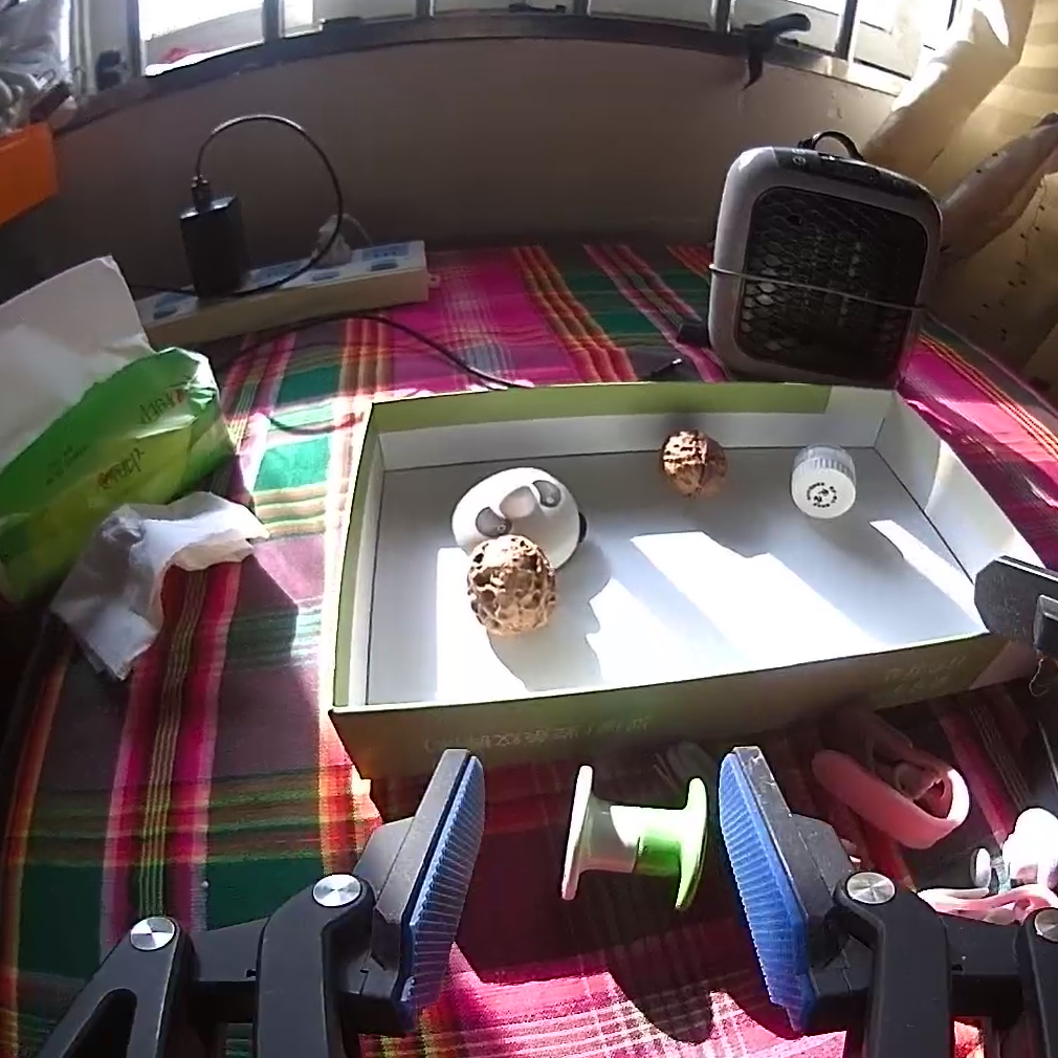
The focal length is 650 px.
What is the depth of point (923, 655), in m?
0.172
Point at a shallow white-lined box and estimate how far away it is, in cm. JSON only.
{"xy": [664, 717], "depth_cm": 16.5}
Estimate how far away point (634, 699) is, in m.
0.156
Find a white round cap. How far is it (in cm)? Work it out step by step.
Pixel: (821, 481)
Edges: (823, 446), (823, 519)
Apparent size = 519 − 446 = 73 px
Real size ≈ 3.0 cm
Depth = focal length × real size ÷ apparent size = 650 × 3.0 ÷ 73 = 26.7 cm
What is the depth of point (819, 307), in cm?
29.3
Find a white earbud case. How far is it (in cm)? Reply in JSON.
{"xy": [512, 512], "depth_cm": 21.6}
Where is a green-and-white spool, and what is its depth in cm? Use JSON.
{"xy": [638, 837], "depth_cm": 13.9}
